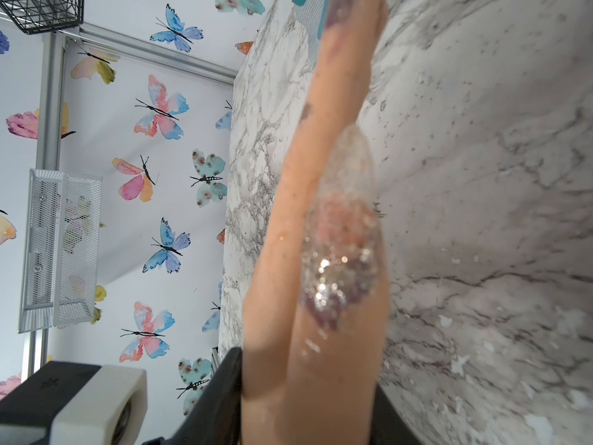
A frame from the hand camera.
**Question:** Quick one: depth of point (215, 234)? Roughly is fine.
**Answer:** about 72cm

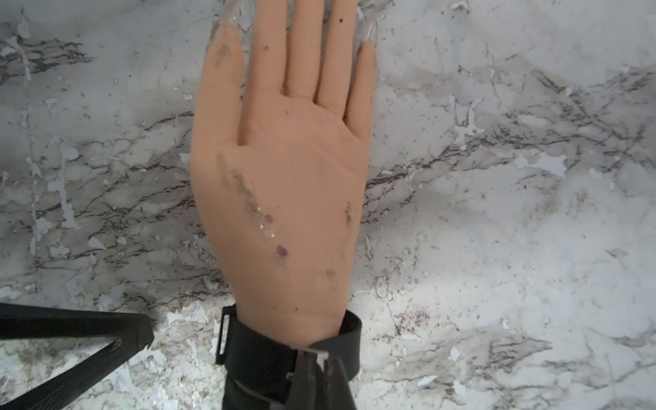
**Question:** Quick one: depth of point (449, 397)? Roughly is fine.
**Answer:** about 17cm

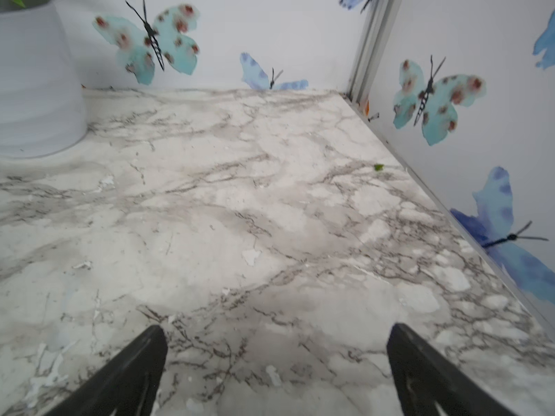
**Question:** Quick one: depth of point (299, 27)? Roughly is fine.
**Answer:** about 40cm

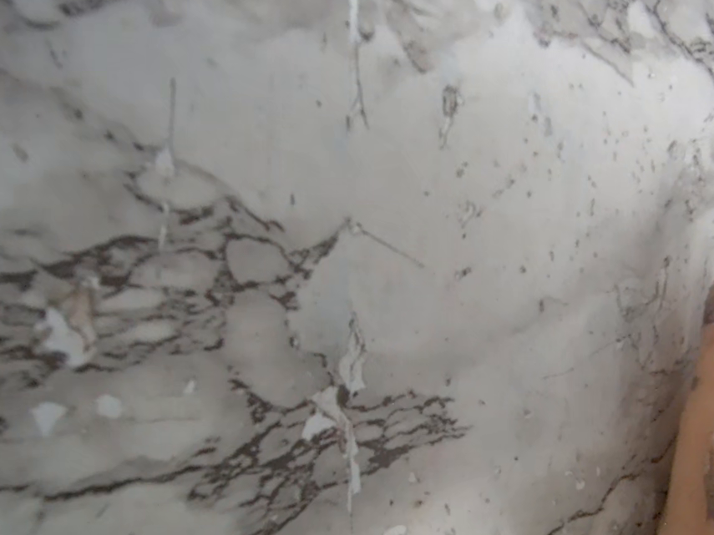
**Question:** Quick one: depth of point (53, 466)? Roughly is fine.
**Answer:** about 9cm

